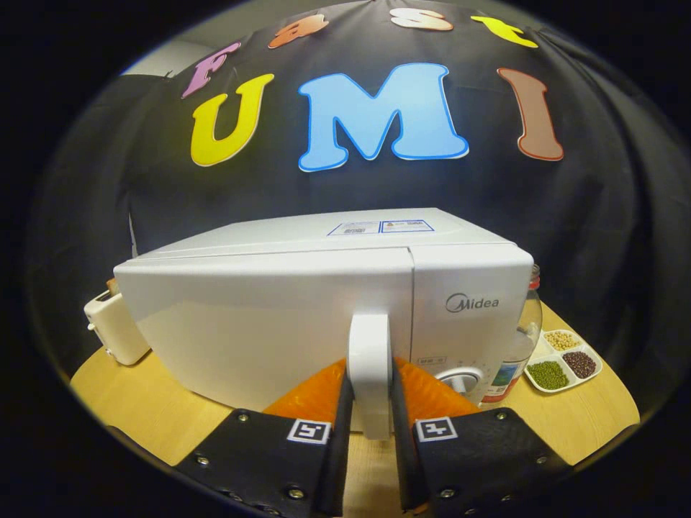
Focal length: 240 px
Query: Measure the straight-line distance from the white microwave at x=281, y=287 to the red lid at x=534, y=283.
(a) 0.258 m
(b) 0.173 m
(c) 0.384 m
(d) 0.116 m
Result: b
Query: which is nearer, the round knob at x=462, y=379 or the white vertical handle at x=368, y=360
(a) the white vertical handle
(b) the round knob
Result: a
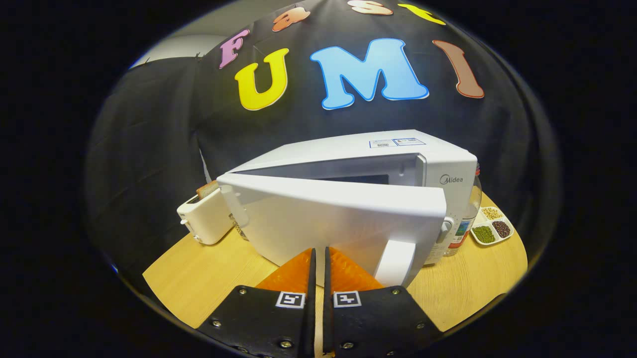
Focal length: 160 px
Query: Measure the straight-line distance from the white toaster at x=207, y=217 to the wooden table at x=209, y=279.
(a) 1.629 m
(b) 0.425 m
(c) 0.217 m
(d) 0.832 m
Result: c
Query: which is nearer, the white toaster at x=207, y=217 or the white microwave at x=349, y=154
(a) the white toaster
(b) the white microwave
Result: b
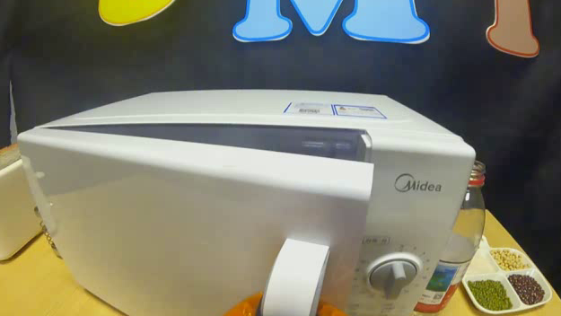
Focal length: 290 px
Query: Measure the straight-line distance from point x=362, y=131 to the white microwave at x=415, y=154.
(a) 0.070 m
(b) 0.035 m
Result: b
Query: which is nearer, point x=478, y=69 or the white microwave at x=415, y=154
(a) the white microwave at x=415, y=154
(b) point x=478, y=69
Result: a
